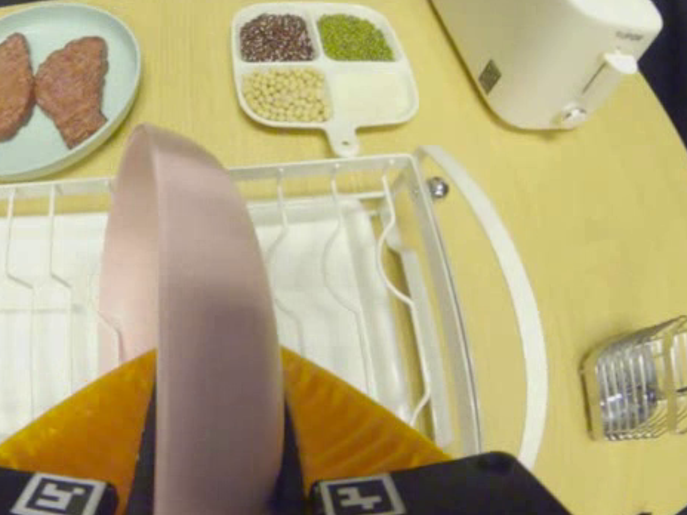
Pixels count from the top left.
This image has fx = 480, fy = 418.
(1) Looking at this photo, what's the depth of the wooden table at (592, 216), in cm?
Solution: 42.3
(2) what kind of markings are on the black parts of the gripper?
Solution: black and white square tags
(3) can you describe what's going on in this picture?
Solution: a gripper with orange fingers is holding a pink dish over a white wire rack on a table, with a plate of meat, a divided dish of beans, a white appliance and a small metal basket around it.
(4) The point at (470, 86) is how far from the camera, in cm?
Solution: 45.4
